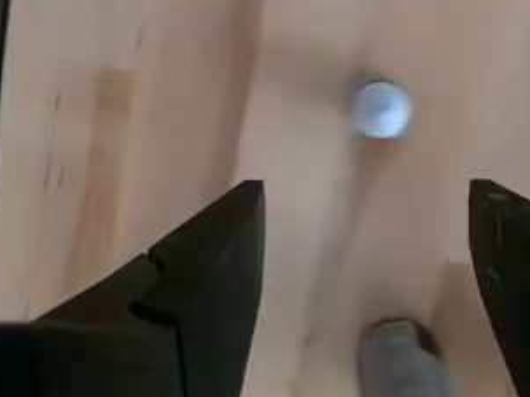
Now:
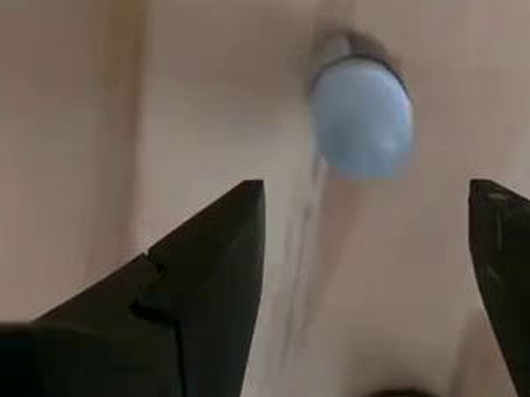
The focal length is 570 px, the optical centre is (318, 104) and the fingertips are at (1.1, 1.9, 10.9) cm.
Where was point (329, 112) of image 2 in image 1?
[363, 111]
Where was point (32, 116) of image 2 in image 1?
[177, 115]
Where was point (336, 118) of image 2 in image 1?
[367, 114]
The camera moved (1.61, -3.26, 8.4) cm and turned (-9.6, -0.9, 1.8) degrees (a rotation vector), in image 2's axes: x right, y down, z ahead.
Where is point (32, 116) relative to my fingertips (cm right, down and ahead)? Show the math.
In image 1: (177, 115)
Lens distortion: small
Corrected for the turn = (177, 115) rotated by (9.6, 0.9, -1.8) degrees = (184, 23)
Disparity in x = 184 - 32 = 152 px
Pixels from centre = 184 - 318 = -134 px
Depth = (focal length * move right - pixels from centre * move ahead) / disparity = (570 * 1.61 - (-134) * 8.4) / 152 = (917.7 - (-1125.6)) / 152 = 2043.3 / 152 = 13.4 cm
Right of the camera = (x - centre x) * depth / focal length = (32 - 318) * 13.4 / 570 = -6.7 cm
Down from the camera = (y - centre y) * depth / focal length = (116 - 104) * 13.4 / 570 = 0.3 cm
Offset = (right, down, depth) - fingertips = (-6.7, 0.3, 13.4) - (1.1, 1.9, 10.9) = (-7.8, -1.6, 2.5) cm
Between the fingers? no
